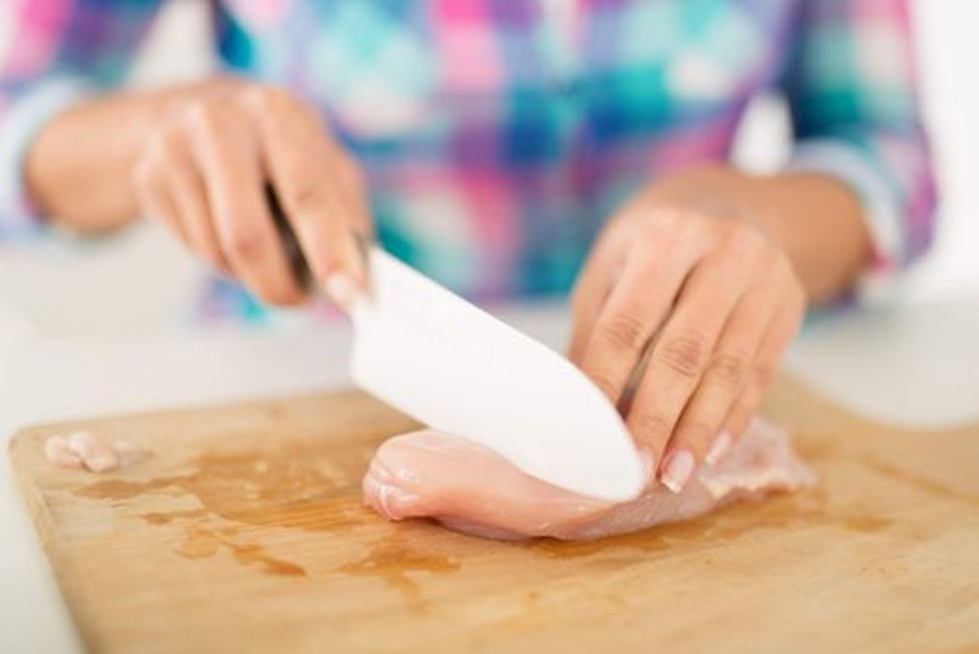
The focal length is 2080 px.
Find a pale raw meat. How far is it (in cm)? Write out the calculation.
Pixel: (548, 507)
Opposite edges: (365, 492), (809, 481)
Span in the image = √((809 - 365)² + (492 - 481)²) = 444 px
Physical span ≈ 16.8 cm
Distance = focal length × physical span / span in the image = 2080 × 16.8 / 444 = 78.7 cm
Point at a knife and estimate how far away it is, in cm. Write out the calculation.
Pixel: (486, 385)
Opposite edges: (359, 299), (643, 486)
Span in the image = √((643 - 359)² + (486 - 299)²) = 340 px
Physical span ≈ 13.0 cm
Distance = focal length × physical span / span in the image = 2080 × 13.0 / 340 = 79.5 cm
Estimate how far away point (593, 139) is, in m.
1.09
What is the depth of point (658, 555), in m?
0.77
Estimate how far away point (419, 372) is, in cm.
83.3
